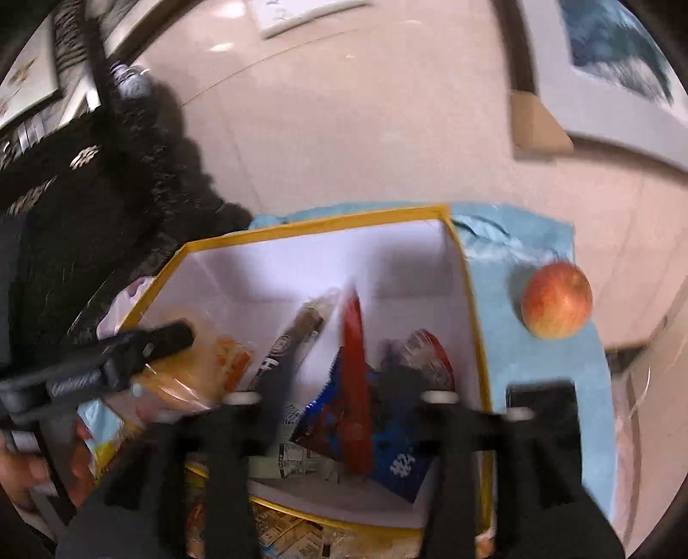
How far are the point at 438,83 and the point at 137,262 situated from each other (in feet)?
2.012

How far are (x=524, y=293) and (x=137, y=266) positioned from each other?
62.3 centimetres

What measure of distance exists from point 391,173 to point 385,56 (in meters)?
0.196

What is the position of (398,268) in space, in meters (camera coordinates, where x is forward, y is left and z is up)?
(0.269, -0.060, 0.014)

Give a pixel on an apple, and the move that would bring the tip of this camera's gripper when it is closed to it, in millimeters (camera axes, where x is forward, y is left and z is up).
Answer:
(557,301), offset (46, -189, 19)

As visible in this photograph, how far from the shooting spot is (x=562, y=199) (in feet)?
1.073

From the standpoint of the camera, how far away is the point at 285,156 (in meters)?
0.423

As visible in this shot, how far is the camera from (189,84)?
0.334 meters

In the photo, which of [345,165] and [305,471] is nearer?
[305,471]

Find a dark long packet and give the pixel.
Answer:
(296, 339)

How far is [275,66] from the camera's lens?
0.999 feet

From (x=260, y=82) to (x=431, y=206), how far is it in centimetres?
35.5

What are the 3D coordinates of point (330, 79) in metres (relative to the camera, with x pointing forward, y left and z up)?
(0.312, 0.016, 0.302)

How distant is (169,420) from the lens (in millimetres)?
65

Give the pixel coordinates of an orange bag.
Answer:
[206,365]

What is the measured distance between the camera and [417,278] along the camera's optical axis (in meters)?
0.275

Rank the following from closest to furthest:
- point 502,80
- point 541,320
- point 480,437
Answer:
point 480,437 → point 541,320 → point 502,80

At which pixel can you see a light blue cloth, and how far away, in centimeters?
(537,370), 19.3 centimeters

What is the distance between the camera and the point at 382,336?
271 millimetres

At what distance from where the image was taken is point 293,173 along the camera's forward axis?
1.460ft

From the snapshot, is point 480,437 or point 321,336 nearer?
point 480,437
